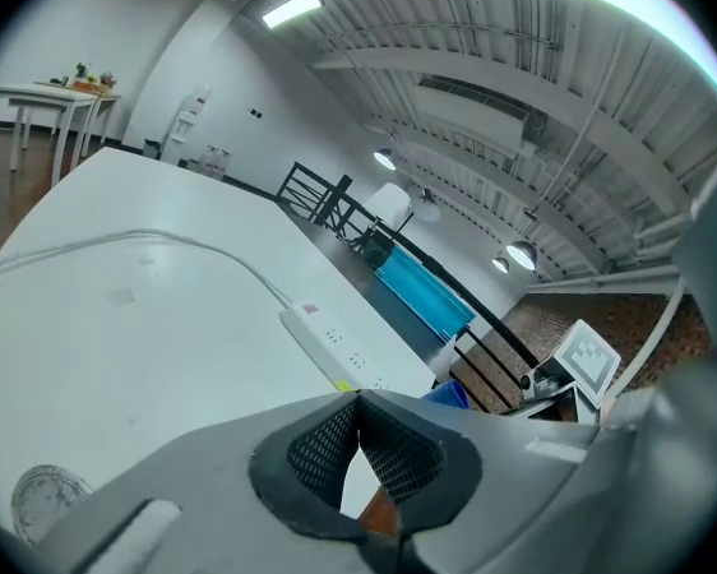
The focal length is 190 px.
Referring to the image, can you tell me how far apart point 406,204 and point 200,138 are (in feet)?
11.308

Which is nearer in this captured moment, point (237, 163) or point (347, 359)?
point (347, 359)

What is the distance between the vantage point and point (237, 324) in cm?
18.2

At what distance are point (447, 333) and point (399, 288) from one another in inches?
9.48

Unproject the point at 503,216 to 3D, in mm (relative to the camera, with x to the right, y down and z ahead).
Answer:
(3031, -1475, 3385)

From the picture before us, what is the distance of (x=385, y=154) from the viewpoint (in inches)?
124.31

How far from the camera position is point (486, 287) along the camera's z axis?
12.577ft

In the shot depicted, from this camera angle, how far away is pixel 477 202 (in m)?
3.727

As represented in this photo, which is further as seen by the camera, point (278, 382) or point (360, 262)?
point (360, 262)

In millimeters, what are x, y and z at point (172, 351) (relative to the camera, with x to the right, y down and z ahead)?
(-151, 53, 114)

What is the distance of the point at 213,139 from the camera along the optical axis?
212.9 cm

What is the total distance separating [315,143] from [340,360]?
4.357 metres

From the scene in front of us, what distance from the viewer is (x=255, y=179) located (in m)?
3.032

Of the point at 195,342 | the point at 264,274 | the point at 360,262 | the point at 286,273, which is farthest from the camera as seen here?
the point at 360,262

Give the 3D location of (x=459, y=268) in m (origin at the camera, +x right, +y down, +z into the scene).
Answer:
(2.281, -0.417, 4.065)

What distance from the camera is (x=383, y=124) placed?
3.393m

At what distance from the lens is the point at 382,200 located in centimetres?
83.4

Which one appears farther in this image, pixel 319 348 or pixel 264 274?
pixel 264 274

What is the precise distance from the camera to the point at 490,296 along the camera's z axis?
382.0 centimetres

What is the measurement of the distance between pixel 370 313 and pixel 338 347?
220 millimetres

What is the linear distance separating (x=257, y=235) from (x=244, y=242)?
67 mm

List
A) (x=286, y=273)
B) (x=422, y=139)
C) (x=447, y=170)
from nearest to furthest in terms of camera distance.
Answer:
1. (x=286, y=273)
2. (x=422, y=139)
3. (x=447, y=170)

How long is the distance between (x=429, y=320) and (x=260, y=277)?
0.596 meters
